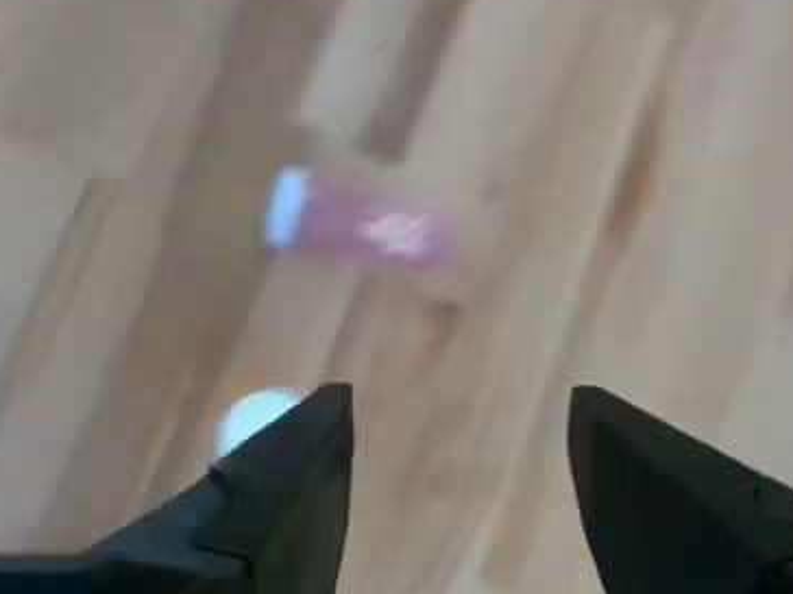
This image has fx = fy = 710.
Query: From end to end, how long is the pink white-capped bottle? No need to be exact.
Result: 0.07 m
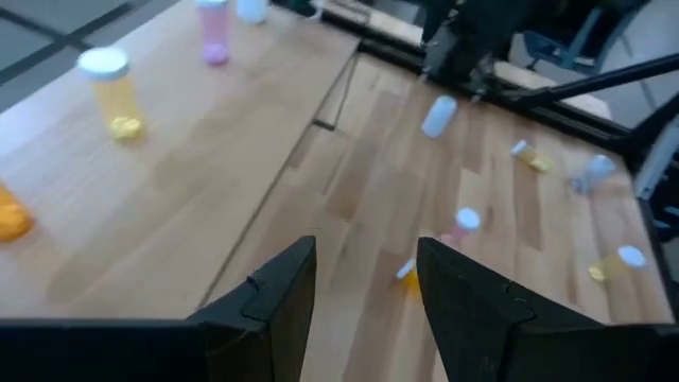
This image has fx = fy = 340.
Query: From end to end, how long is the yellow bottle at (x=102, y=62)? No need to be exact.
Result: 0.06 m
